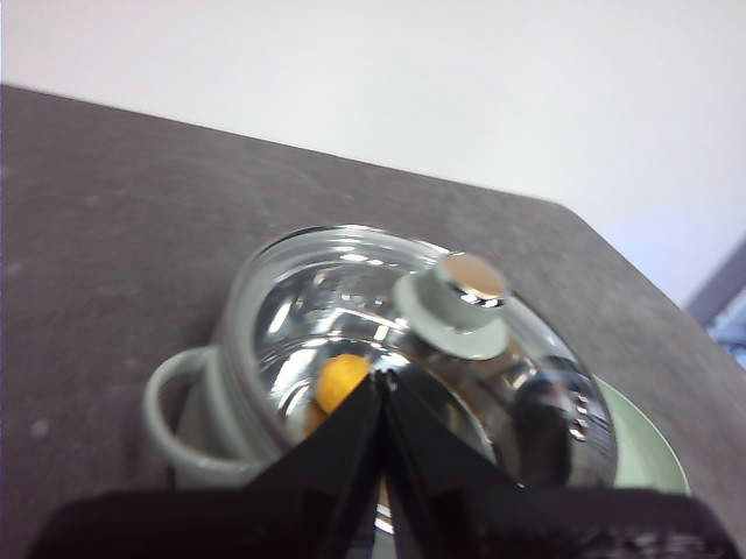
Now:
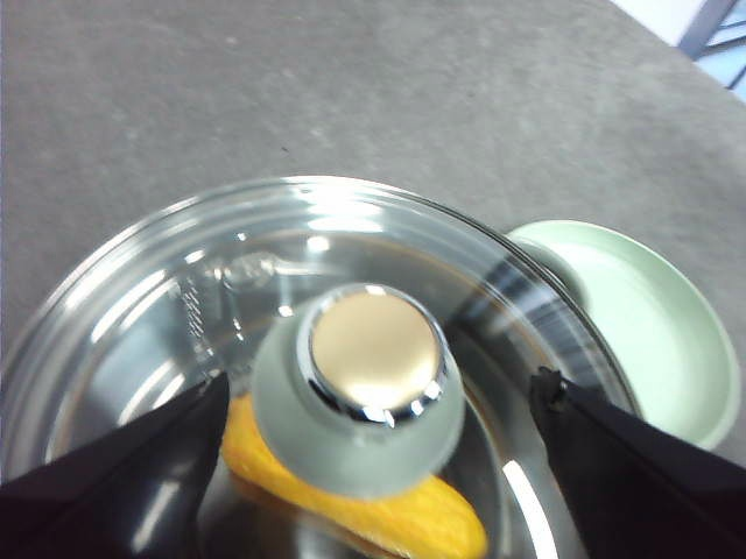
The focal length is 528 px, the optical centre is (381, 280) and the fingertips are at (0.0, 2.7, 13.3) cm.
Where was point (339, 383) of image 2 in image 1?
[460, 283]
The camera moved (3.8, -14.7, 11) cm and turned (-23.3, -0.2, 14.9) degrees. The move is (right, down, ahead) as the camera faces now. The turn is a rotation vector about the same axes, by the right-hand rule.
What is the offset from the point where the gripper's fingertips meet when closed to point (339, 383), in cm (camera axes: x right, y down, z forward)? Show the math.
Match in image 1: (460, 283)
Lens distortion: small
Corrected for the turn = (460, 283) rotated by (23.3, 0.2, -14.9) degrees = (437, 35)
Shift in y = 35 - 383 = -348 px
Pixels from centre = 35 - 280 = -245 px
Depth = (focal length * move down - pixels from centre * move ahead) / shift = (528 * (-14.7) - (-245) * 11) / (-348) = (-7761.6 - (-2695)) / (-348) = -5066.6 / (-348) = 14.6 cm
Right of the camera = (x - centre x) * depth / focal length = (339 - 381) * 14.6 / 528 = -1.2 cm
Down from the camera = (y - centre y) * depth / focal length = (383 - 280) * 14.6 / 528 = 2.8 cm
From the fingertips = (right, down, depth) - fingertips = (-1.2, 2.8, 14.6) - (0.0, 2.7, 13.3) = (-1.2, 0.1, 1.3) cm
Between the fingers? maybe
